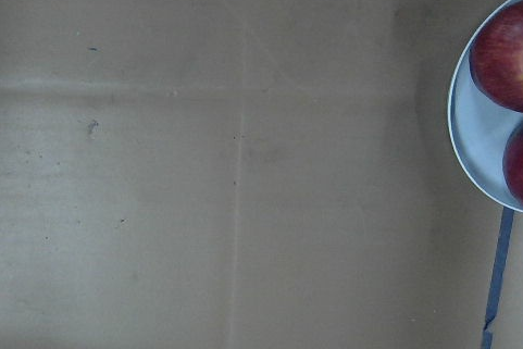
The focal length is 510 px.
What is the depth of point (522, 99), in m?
0.349
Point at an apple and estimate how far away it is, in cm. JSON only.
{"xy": [513, 48], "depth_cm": 33.6}
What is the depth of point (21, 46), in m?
0.400
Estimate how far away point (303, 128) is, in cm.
41.4
